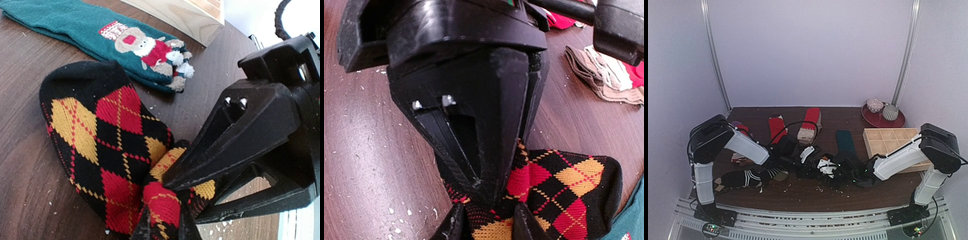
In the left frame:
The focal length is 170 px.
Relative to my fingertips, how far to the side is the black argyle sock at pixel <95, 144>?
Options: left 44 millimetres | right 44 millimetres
left 44 millimetres

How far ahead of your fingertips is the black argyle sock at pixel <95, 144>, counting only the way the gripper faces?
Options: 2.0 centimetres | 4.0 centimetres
2.0 centimetres

